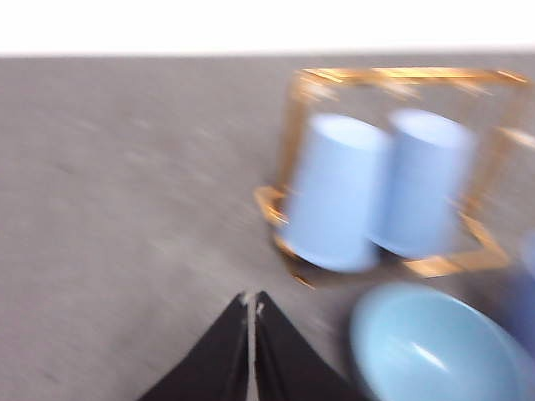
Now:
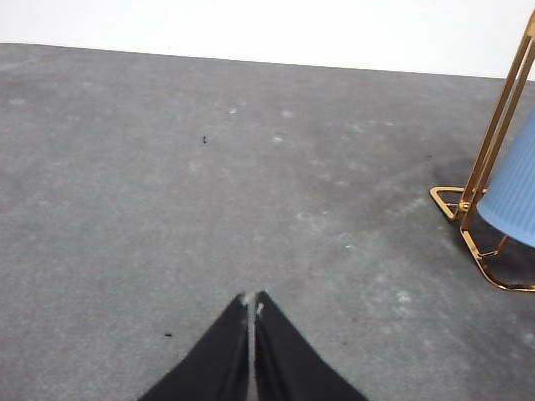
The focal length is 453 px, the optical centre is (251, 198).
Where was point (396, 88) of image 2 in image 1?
[246, 75]
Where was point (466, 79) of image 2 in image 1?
[308, 55]
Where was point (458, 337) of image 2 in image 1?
hidden
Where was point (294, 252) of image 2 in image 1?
[149, 279]
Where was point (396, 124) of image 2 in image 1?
[242, 121]
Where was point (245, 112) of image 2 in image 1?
[104, 126]
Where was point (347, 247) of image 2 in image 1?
[192, 265]
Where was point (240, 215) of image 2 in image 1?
[103, 249]
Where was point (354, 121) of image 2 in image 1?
[205, 123]
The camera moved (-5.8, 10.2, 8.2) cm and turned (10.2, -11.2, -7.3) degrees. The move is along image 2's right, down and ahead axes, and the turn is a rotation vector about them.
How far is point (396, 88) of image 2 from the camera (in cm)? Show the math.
Match in image 1: (246, 75)
Lens distortion: small
With the camera's turn undone = (246, 75) rotated by (-10.2, 11.2, 7.3) degrees = (345, 163)
Disparity in y = 163 - 88 = 75 px
Pixels from centre = 163 - 198 = -35 px
Depth = (focal length * move down - pixels from centre * move ahead) / disparity = (453 * 10.2 - (-35) * 8.2) / 75 = (4620.6 - (-287)) / 75 = 4907.6 / 75 = 65.4 cm
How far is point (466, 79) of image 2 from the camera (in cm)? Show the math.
Match in image 1: (308, 55)
Lens distortion: small
With the camera's turn undone = (308, 55) rotated by (-10.2, 11.2, 7.3) degrees = (410, 149)
Disparity in y = 149 - 79 = 70 px
Pixels from centre = 149 - 198 = -49 px
Depth = (focal length * move down - pixels from centre * move ahead) / disparity = (453 * 10.2 - (-49) * 8.2) / 70 = (4620.6 - (-401.8)) / 70 = 5022.4 / 70 = 71.7 cm
